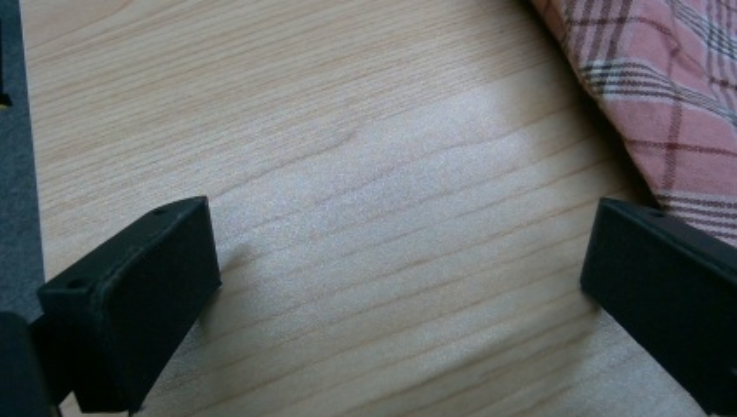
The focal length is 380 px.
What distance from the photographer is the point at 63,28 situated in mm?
133

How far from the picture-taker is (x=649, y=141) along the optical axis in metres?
0.091

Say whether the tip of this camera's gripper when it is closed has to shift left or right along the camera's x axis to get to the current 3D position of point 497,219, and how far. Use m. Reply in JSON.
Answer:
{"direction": "right", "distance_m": 0.026}

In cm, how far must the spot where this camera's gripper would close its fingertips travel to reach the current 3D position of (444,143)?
2.6

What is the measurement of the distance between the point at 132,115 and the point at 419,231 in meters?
0.097

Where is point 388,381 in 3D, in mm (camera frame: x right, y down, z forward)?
(5, 41, 89)

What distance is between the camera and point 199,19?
0.444ft

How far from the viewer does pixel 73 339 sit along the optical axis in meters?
0.055

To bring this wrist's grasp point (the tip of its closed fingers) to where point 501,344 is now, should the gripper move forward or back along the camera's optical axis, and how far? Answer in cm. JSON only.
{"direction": "back", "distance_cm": 2.0}

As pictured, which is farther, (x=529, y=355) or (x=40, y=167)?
(x=40, y=167)

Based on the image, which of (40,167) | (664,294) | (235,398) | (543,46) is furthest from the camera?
(543,46)

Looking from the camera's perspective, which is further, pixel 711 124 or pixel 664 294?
pixel 711 124

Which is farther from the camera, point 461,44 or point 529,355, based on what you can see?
point 461,44

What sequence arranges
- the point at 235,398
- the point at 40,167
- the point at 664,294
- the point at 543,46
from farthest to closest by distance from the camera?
1. the point at 543,46
2. the point at 40,167
3. the point at 235,398
4. the point at 664,294

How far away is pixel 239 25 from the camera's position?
13.4cm

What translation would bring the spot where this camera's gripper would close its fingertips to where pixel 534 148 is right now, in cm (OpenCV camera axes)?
(4.1, -2.0, 0.3)

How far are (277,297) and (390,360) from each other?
0.032 m

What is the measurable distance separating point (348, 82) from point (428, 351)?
0.086 meters

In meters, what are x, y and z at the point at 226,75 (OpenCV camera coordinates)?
(-0.047, -0.044, 0.125)

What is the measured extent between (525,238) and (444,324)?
0.108 feet

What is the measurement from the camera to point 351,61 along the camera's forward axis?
0.128 meters

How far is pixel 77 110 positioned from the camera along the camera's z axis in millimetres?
120

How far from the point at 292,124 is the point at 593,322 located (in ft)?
0.328

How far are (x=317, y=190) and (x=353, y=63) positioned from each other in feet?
0.160

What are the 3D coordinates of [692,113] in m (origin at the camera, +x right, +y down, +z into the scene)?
(0.077, -0.023, 0.089)

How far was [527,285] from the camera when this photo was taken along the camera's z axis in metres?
0.098

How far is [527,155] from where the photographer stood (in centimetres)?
11.3
